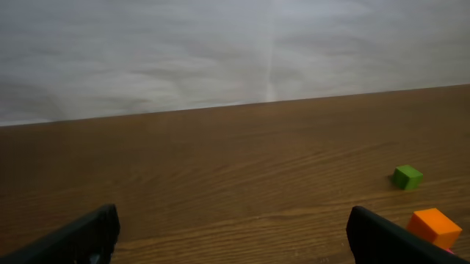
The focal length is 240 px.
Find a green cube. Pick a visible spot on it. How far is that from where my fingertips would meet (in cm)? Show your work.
Where the fingertips would meet: pixel (230, 220), depth ≈ 9.6 cm
Green cube: pixel (407, 178), depth ≈ 35.7 cm
Forward = object depth - fingertip depth = 35.7 - 9.6 = 26.1 cm
Right of the fingertips ≈ 26.8 cm
Down from the fingertips ≈ 3.4 cm
Straight-line distance = sqrt(forward^2 + right^2 + down^2) = sqrt(26.1^2 + 26.8^2 + 3.4^2) = 37.6 cm
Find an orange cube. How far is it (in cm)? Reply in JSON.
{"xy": [431, 226], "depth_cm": 21.7}
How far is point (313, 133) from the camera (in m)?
0.520
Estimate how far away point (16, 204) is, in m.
0.342
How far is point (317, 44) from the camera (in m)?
0.632
